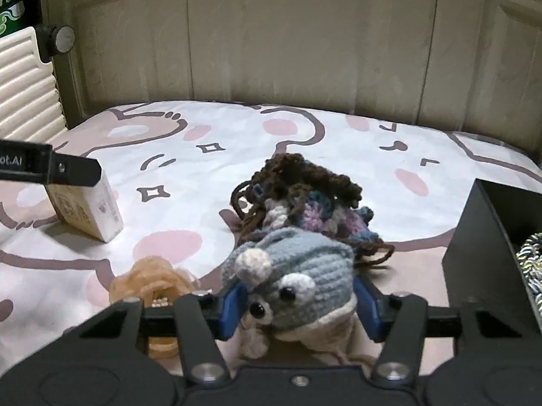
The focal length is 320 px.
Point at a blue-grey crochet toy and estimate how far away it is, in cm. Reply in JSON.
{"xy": [297, 274], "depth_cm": 11.6}
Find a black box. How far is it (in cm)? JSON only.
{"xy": [482, 271], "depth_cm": 14.3}
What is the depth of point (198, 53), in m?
0.428
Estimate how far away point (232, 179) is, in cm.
28.5
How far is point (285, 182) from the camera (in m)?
0.189
